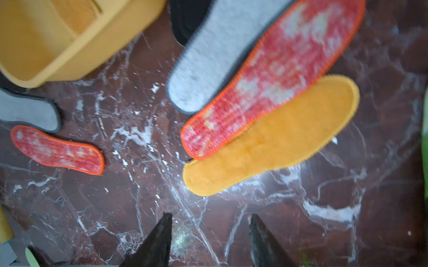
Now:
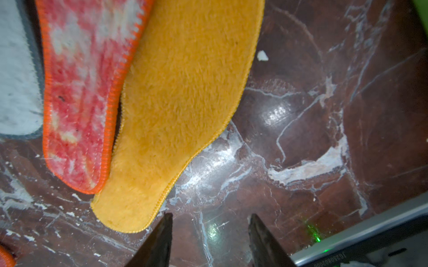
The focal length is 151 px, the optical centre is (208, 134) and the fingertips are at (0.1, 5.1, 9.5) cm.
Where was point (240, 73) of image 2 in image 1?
[319, 143]
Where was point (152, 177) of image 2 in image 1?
[238, 168]
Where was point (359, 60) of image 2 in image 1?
[384, 168]
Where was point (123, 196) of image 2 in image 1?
[212, 170]
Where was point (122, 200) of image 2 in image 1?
[209, 171]
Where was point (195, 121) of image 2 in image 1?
[282, 153]
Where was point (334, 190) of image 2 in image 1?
[338, 235]
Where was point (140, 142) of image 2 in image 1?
[246, 147]
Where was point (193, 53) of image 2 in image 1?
[303, 123]
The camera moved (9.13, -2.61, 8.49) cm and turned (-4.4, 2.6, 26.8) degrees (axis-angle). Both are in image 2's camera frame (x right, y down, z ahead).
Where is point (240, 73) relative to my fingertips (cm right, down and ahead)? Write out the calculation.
Same point in image 1: (319, 143)
Lens distortion: small
Without the rotation = (319, 143) rotated by (4.4, -2.6, -26.8) degrees = (300, 83)
Disparity in x = 300 - 240 = 60 px
Pixels from centre = 300 - 208 = 92 px
Depth = (focal length * move right - pixels from centre * move ahead) / disparity = (151 * 9.13 - 92 * 8.49) / 60 = (1378.63 - 781.08) / 60 = 597.55 / 60 = 10.0 cm
Right of the camera ≈ 2.1 cm
Down from the camera ≈ -3.8 cm
Offset = (right, down, depth) - fingertips = (2.1, -3.8, 10.0) - (0.1, 5.1, 9.5) = (2.0, -8.9, 0.5) cm
Between the fingers? no
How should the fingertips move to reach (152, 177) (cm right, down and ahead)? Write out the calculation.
Same point in image 1: (238, 168)
Lens distortion: small
Without the rotation = (238, 168) rotated by (4.4, -2.6, -26.8) degrees = (240, 141)
Disparity in x = 240 - 152 = 88 px
Pixels from centre = 240 - 208 = 32 px
Depth = (focal length * move right - pixels from centre * move ahead) / disparity = (151 * 9.13 - 32 * 8.49) / 88 = (1378.63 - 271.68) / 88 = 1106.95 / 88 = 12.6 cm
Right of the camera ≈ -4.7 cm
Down from the camera ≈ 3.4 cm
Offset = (right, down, depth) - fingertips = (-4.7, 3.4, 12.6) - (0.1, 5.1, 9.5) = (-4.8, -1.7, 3.1) cm
Between the fingers? no
